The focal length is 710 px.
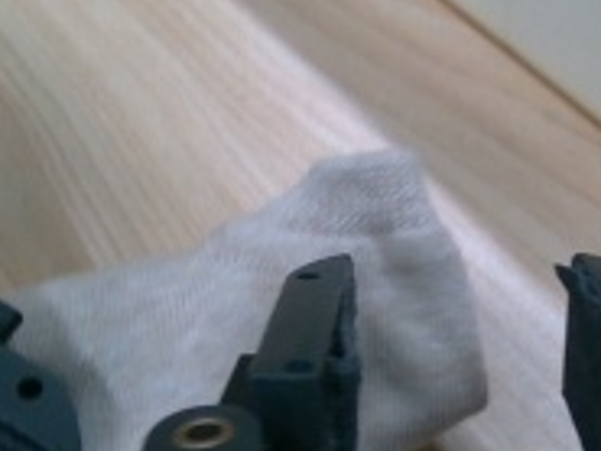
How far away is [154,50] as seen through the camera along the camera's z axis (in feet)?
0.628

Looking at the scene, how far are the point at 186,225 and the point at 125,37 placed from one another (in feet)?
0.209

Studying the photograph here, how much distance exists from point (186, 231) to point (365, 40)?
7.0cm

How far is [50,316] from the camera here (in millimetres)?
118

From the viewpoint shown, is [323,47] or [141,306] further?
[323,47]

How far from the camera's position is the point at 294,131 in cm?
17.1

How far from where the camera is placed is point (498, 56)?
0.178 meters

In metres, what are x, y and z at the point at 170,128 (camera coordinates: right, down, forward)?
(-0.030, -0.023, 0.176)

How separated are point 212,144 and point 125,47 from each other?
4.2cm

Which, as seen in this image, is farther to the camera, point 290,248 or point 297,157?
point 297,157

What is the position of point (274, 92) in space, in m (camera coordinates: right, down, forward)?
(-0.006, -0.033, 0.179)

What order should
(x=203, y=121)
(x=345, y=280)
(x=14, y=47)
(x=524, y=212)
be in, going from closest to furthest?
(x=345, y=280), (x=524, y=212), (x=203, y=121), (x=14, y=47)

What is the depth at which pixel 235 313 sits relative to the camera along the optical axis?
96mm

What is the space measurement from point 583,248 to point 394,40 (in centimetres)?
7.5

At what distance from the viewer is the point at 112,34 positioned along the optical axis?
7.72 inches

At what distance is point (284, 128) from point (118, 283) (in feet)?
0.243

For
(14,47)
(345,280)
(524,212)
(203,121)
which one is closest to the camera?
(345,280)

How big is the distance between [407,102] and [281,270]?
0.293ft

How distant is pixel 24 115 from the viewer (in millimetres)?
183

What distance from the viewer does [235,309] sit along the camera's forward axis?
0.315 feet

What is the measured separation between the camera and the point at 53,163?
6.85 inches

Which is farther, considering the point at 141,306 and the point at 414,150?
the point at 414,150

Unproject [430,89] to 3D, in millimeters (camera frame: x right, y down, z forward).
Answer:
(33, -34, 174)
